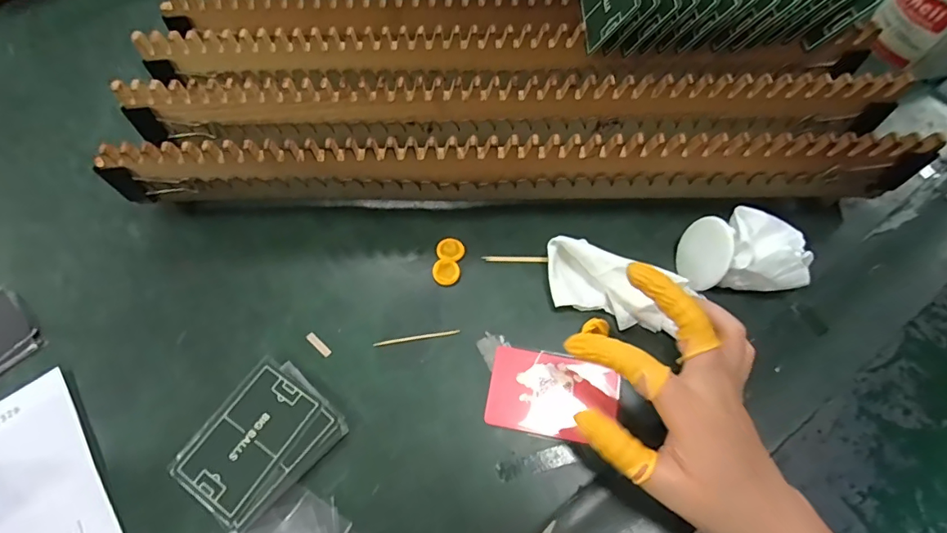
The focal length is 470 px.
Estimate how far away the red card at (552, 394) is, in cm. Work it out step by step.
Edge pixels: (489, 382), (619, 408)
Physical size ≈ 8.9 cm
Size in pixels = √((619 − 489)² + (408 − 382)²) = 133 px
Distance from the camera = focal length × physical size / size in pixels = 470 × 8.9 / 133 = 31.5 cm
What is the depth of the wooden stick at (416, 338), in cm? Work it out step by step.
Edge pixels: (372, 345), (460, 331)
Physical size ≈ 6.4 cm
Size in pixels = √((460 − 372)² + (345 − 331)²) = 89 px
Distance from the camera = focal length × physical size / size in pixels = 470 × 6.4 / 89 = 33.8 cm
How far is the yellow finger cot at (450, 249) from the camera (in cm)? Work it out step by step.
Edge pixels: (435, 249), (465, 249)
Physical size ≈ 2.4 cm
Size in pixels = 465 − 435 = 30 px
Distance from the camera = focal length × physical size / size in pixels = 470 × 2.4 / 30 = 37.6 cm
